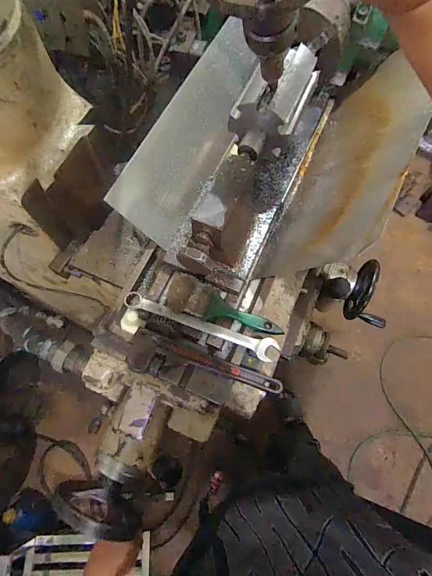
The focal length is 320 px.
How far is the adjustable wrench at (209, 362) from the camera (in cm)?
53.1
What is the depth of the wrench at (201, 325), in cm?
56.9
